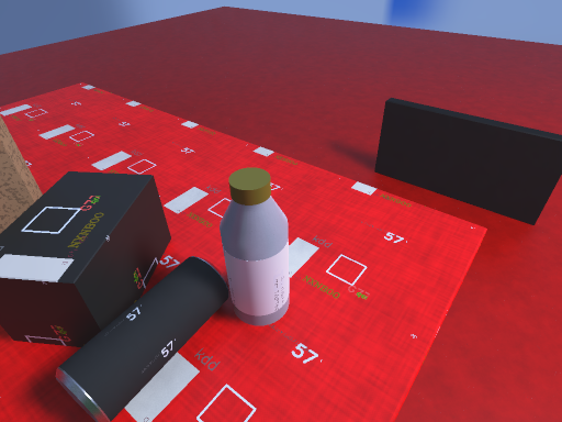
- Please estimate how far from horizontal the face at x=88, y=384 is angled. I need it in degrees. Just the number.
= 29
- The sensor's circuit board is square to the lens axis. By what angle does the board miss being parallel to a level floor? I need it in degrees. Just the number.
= 52
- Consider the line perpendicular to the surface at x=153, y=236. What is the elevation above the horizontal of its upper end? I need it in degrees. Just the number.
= 0
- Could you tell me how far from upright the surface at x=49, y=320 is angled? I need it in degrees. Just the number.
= 0
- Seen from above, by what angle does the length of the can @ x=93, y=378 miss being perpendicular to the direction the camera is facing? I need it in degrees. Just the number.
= 56
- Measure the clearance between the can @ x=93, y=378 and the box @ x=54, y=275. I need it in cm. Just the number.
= 0.6
